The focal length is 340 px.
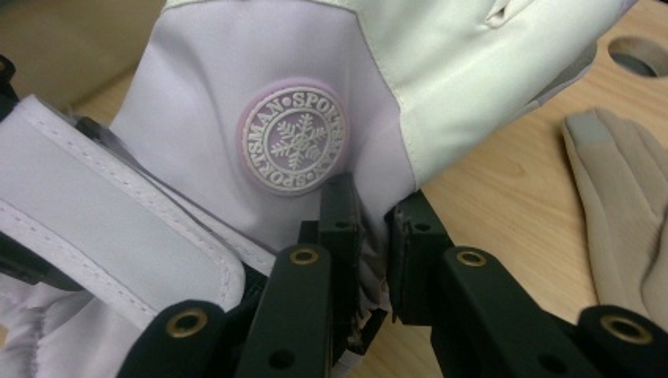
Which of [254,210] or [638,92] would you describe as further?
[638,92]

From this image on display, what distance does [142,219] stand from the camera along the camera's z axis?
89mm

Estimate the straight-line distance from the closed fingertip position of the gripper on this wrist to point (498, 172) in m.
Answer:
0.15

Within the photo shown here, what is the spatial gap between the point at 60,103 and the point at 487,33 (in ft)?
0.89

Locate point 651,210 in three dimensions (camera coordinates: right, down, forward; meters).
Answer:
(0.181, 0.012, 0.193)

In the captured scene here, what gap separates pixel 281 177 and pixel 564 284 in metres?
0.18

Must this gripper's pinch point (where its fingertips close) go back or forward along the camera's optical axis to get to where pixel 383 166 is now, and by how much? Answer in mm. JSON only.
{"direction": "back", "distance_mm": 22}

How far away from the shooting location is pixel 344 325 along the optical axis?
0.266ft

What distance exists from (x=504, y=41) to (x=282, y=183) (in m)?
0.07

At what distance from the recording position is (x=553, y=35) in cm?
7.9

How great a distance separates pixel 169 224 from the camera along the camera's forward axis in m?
0.09

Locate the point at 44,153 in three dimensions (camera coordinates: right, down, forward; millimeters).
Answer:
(-88, -11, 103)

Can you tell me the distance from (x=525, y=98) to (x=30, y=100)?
0.479 feet

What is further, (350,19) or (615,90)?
(615,90)

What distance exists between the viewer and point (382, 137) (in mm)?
90

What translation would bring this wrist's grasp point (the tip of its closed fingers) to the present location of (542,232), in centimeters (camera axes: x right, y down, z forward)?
(11.5, 1.9, 8.9)

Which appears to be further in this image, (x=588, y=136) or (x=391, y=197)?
(x=588, y=136)

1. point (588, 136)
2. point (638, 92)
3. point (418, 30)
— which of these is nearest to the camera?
point (418, 30)

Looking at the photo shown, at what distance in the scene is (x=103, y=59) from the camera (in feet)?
0.78

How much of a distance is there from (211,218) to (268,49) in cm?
4.8

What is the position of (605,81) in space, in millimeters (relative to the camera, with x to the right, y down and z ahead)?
(211, -83, 263)

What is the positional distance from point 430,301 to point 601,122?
21.6cm

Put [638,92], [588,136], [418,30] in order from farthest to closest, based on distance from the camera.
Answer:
[638,92]
[588,136]
[418,30]

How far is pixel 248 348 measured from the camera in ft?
0.16

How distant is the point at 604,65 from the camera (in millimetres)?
271

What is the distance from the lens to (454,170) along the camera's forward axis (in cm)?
22.1

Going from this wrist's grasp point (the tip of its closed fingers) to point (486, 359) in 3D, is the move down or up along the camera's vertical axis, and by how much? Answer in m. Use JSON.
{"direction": "down", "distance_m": 0.020}
